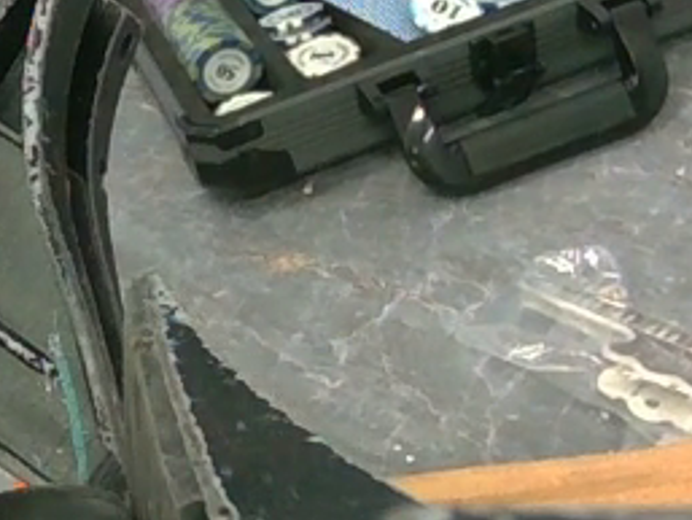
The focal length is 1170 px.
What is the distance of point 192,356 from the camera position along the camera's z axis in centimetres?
11.2

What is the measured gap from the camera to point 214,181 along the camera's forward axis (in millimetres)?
606

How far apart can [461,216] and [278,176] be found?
0.308 feet

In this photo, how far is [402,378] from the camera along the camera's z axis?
52.6cm

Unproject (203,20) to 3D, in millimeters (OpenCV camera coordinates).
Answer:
(-79, -133, 640)

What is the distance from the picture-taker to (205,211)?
629 millimetres

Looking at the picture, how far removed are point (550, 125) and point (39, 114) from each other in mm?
406

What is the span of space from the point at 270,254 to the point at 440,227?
83 mm

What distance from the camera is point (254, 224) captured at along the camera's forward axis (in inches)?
24.13

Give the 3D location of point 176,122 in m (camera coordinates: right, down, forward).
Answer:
(-0.088, -0.071, 0.601)

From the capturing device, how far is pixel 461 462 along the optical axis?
49.1cm

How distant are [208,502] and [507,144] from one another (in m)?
0.533

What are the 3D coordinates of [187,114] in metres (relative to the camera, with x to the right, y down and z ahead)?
(-0.083, -0.076, 0.604)

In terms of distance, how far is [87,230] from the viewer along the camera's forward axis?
0.254 metres

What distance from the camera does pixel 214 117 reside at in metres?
0.593

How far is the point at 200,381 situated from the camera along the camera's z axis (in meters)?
0.106

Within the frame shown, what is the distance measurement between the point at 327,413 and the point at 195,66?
0.708ft
